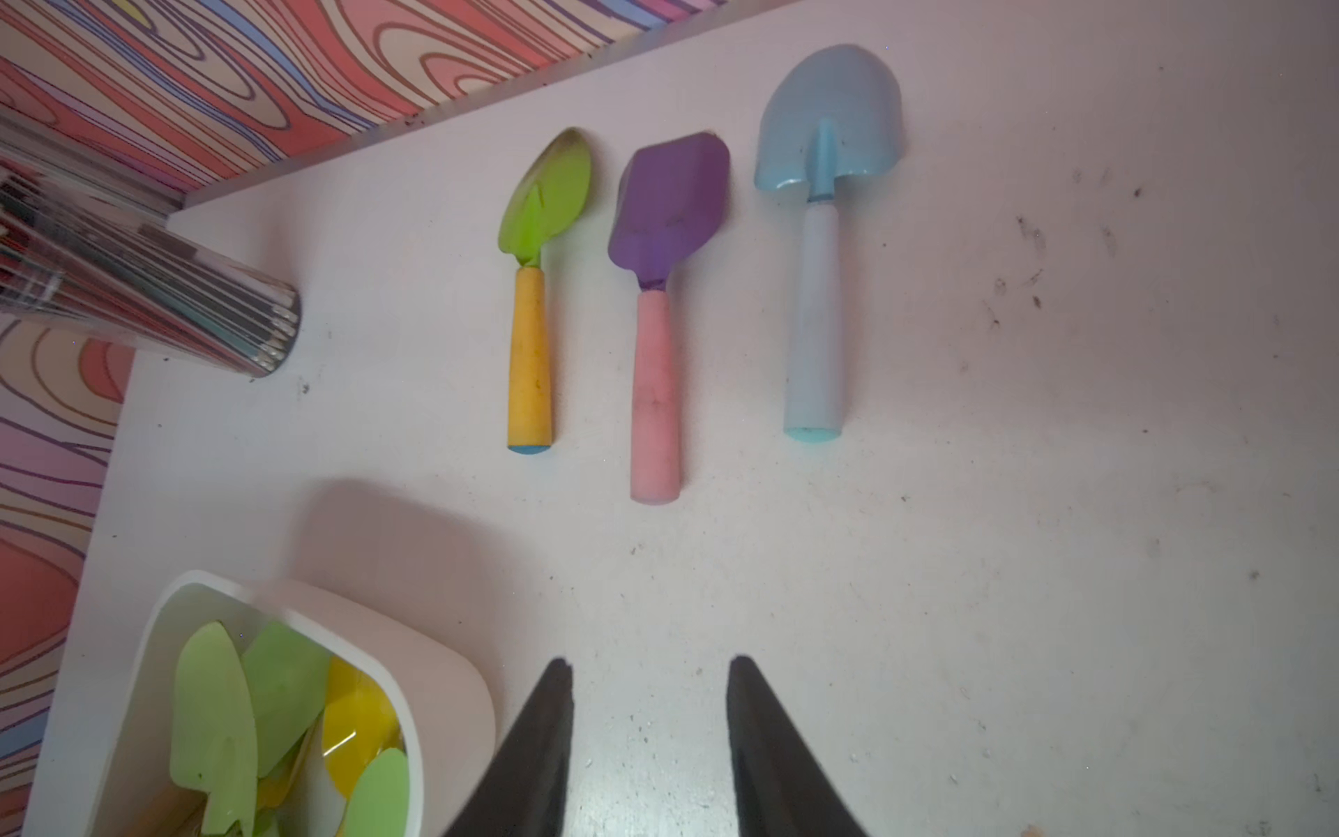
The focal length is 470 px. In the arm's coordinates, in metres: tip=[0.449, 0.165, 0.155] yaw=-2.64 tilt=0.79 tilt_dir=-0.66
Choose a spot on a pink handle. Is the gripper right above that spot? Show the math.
Pink handle: at (657, 478)
Going straight down, the gripper lands at: (759, 606)
Error right in the image ≈ -0.043 m
Error up in the image ≈ 0.055 m
Image right, in the arm's axes = (cos(yaw), sin(yaw)) = (cos(-2.64), sin(-2.64)) = (-0.877, -0.481)
Image up, in the arm's axes = (-sin(yaw), cos(yaw)) = (0.481, -0.877)
Move = error right × image right + error up × image up = -0.043 × (-0.877, -0.481) + 0.055 × (0.481, -0.877) = (0.064, -0.028) m
Target = tip + move = (0.449, 0.165) + (0.064, -0.028) = (0.513, 0.137) m
Length of the move = √(0.064² + (-0.028)²) = 0.070 m
Lined up (within 0.02 m)? 0.070 ≥ 0.02, so no
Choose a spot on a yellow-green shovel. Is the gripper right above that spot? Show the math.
Yellow-green shovel: at (546, 204)
Going straight down, the gripper lands at: (759, 606)
Error right in the image ≈ -0.113 m
Error up in the image ≈ 0.214 m
Image right, in the arm's axes = (cos(yaw), sin(yaw)) = (cos(-2.64), sin(-2.64)) = (-0.877, -0.481)
Image up, in the arm's axes = (-sin(yaw), cos(yaw)) = (0.481, -0.877)
Move = error right × image right + error up × image up = -0.113 × (-0.877, -0.481) + 0.214 × (0.481, -0.877) = (0.202, -0.133) m
Target = tip + move = (0.449, 0.165) + (0.202, -0.133) = (0.651, 0.032) m
Length of the move = √(0.202² + (-0.133)²) = 0.242 m
Lined up (within 0.02 m)? 0.242 ≥ 0.02, so no
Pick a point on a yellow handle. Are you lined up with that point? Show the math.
Yellow handle: at (527, 402)
Going straight down, the gripper lands at: (759, 606)
Error right in the image ≈ -0.121 m
Error up in the image ≈ 0.098 m
Image right, in the arm's axes = (cos(yaw), sin(yaw)) = (cos(-2.64), sin(-2.64)) = (-0.877, -0.481)
Image up, in the arm's axes = (-sin(yaw), cos(yaw)) = (0.481, -0.877)
Move = error right × image right + error up × image up = -0.121 × (-0.877, -0.481) + 0.098 × (0.481, -0.877) = (0.153, -0.028) m
Target = tip + move = (0.449, 0.165) + (0.153, -0.028) = (0.602, 0.137) m
Length of the move = √(0.153² + (-0.028)²) = 0.156 m
Lined up (within 0.02 m)? 0.156 ≥ 0.02, so no
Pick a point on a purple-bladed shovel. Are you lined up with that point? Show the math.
Purple-bladed shovel: at (676, 176)
Going straight down, the gripper lands at: (759, 606)
Error right in the image ≈ -0.031 m
Error up in the image ≈ 0.213 m
Image right, in the arm's axes = (cos(yaw), sin(yaw)) = (cos(-2.64), sin(-2.64)) = (-0.877, -0.481)
Image up, in the arm's axes = (-sin(yaw), cos(yaw)) = (0.481, -0.877)
Move = error right × image right + error up × image up = -0.031 × (-0.877, -0.481) + 0.213 × (0.481, -0.877) = (0.130, -0.172) m
Target = tip + move = (0.449, 0.165) + (0.130, -0.172) = (0.579, -0.007) m
Length of the move = √(0.130² + (-0.172)²) = 0.216 m
Lined up (within 0.02 m)? 0.216 ≥ 0.02, so no
